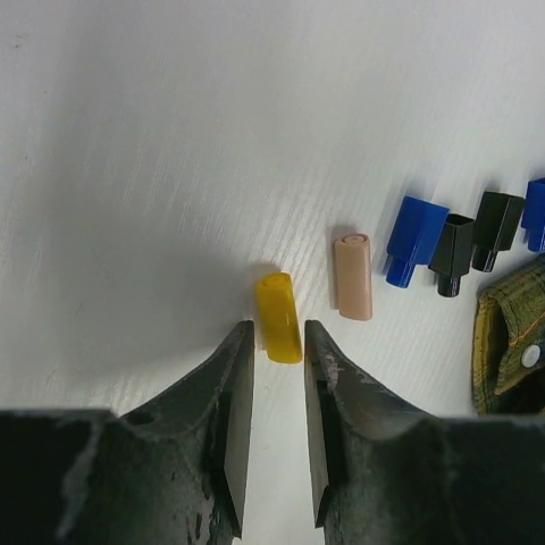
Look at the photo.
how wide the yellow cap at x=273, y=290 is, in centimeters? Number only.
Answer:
1.2
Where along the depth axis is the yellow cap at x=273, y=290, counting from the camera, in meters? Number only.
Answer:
0.142
